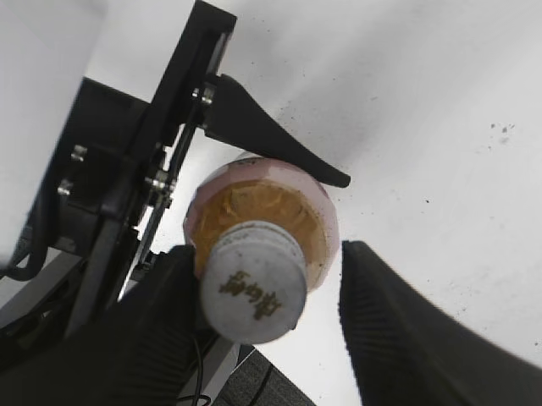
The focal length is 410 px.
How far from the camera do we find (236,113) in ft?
0.53

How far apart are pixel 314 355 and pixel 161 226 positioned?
164 millimetres

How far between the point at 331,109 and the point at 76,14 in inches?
9.73

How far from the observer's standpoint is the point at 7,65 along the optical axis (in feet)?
0.26

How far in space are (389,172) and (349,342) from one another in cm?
22.8

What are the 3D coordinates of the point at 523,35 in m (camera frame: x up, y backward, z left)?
(0.110, -0.304, -0.182)

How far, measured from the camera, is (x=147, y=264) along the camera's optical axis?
0.582 feet

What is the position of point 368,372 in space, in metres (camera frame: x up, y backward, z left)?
(-0.042, -0.096, -0.022)

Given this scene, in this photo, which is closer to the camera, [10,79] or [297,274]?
[10,79]

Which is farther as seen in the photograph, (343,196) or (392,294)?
(343,196)

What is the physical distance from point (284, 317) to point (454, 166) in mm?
257

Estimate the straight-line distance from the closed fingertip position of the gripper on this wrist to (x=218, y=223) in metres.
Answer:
0.03

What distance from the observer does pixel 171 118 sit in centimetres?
15.7

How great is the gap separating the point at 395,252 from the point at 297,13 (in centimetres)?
19.8

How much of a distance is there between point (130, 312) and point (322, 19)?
27.7 cm

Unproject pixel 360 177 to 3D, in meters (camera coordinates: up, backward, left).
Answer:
(0.008, -0.323, -0.068)

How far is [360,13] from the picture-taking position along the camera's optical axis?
306 millimetres

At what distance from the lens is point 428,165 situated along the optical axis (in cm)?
31.9

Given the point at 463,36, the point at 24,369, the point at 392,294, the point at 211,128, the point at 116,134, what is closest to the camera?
the point at 24,369

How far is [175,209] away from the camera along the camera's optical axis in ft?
1.08

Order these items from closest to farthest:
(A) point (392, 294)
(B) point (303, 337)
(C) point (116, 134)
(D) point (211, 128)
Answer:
(A) point (392, 294) → (C) point (116, 134) → (D) point (211, 128) → (B) point (303, 337)

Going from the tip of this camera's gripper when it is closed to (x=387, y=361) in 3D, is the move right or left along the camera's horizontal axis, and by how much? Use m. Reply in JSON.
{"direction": "right", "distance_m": 0.024}

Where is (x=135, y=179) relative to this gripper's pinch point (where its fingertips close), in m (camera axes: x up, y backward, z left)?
(0.028, -0.017, 0.044)

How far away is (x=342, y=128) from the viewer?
318 mm

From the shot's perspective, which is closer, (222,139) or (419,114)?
(222,139)

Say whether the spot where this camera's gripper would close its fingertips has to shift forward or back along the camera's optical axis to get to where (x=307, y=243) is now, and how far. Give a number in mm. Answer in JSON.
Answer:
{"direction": "forward", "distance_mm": 21}

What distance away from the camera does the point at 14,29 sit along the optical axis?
78mm
